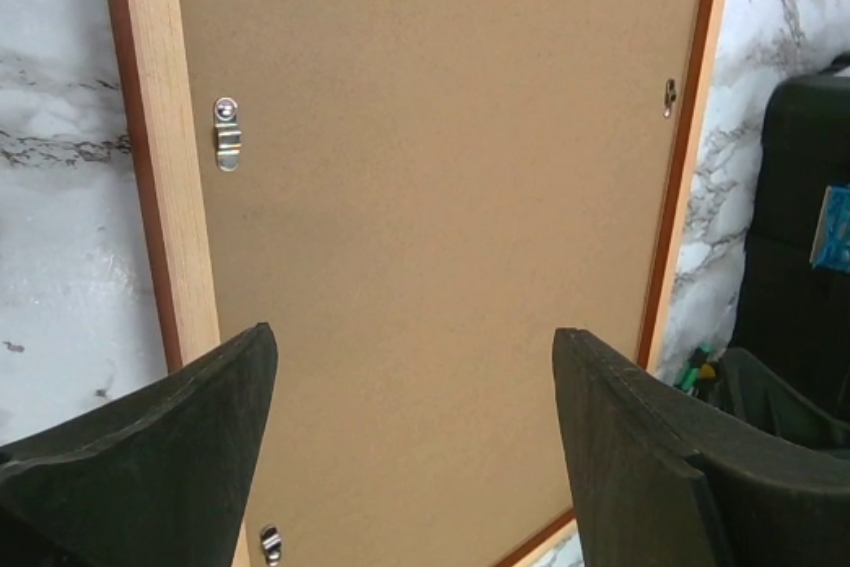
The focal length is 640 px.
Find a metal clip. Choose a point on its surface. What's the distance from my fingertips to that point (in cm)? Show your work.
Where the fingertips would meet: at (418, 345), depth ≈ 14.9 cm
Metal clip: at (225, 109), depth ≈ 20.7 cm
Forward = object depth − fingertip depth = 20.7 − 14.9 = 5.8 cm
Right of the fingertips ≈ -6.5 cm
Down from the fingertips ≈ -6.9 cm
Straight-line distance = √(forward² + right² + down²) = √(5.8² + (-6.5)² + (-6.9)²) = 11.1 cm
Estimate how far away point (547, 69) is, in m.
0.305
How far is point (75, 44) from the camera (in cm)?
18.1
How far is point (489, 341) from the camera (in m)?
0.348
